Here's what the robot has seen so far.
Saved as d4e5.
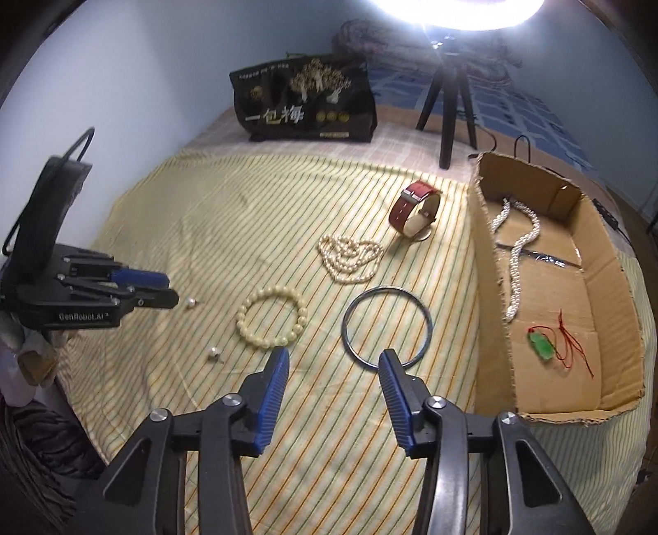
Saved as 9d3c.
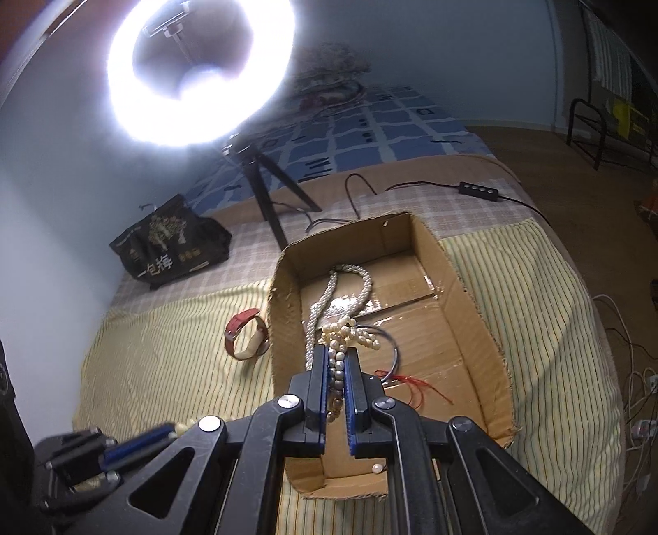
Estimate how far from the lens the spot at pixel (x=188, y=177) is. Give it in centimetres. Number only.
84.8
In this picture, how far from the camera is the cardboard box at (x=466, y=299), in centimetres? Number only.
19.7
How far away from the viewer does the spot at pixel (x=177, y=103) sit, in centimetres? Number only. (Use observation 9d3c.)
22.1
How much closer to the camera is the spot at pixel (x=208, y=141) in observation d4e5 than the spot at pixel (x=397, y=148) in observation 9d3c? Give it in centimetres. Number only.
10.5
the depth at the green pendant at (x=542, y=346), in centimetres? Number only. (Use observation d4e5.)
15.0
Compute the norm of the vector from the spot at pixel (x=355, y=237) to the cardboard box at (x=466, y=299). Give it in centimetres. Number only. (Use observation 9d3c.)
15.0
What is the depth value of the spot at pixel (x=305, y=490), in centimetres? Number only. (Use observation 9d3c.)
14.3
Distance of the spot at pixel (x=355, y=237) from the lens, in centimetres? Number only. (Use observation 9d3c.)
29.6
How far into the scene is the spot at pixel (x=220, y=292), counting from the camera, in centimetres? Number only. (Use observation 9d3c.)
36.8
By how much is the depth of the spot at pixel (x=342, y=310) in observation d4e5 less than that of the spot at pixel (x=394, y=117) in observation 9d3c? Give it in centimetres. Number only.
50.0
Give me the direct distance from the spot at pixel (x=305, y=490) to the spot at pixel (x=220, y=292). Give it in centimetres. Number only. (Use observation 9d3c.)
30.8
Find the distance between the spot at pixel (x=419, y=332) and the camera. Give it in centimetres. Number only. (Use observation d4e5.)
18.7
